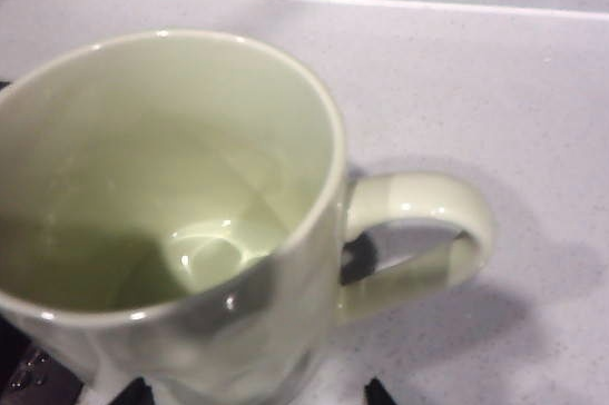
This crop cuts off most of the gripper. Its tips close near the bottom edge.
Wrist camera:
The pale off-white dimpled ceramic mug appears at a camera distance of 18.2 centimetres.
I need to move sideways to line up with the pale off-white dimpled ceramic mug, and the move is 4.8 centimetres left.
